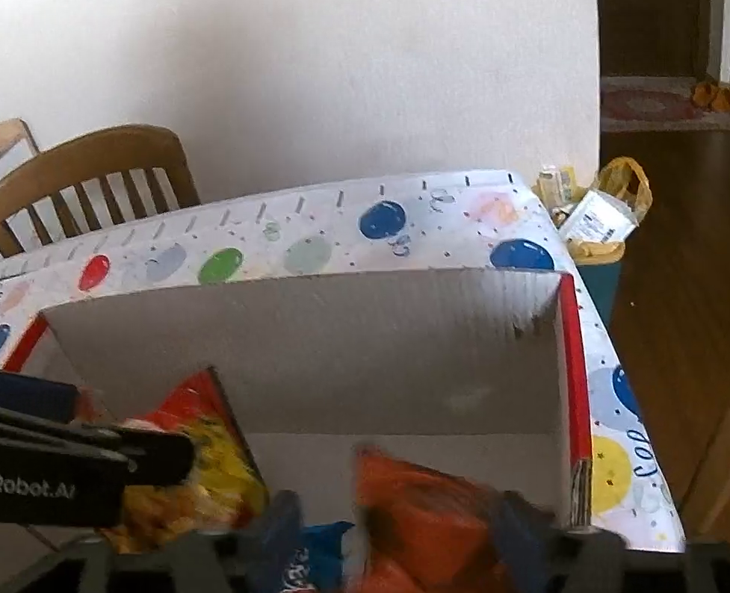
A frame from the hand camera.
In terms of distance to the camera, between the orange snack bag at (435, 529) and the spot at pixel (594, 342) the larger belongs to the spot at pixel (594, 342).
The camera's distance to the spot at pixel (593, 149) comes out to one thousand one hundred forty-nine millimetres.
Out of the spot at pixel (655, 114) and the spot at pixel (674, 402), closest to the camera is the spot at pixel (674, 402).
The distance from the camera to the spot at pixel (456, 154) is one thousand one hundred ninety millimetres.
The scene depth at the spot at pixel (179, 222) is five hundred forty millimetres.
